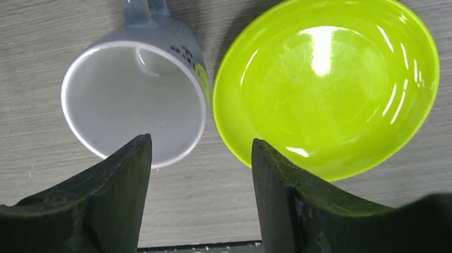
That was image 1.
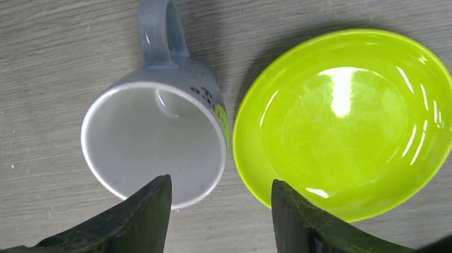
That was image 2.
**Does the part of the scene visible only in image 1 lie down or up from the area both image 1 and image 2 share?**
down

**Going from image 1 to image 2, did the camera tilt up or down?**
up

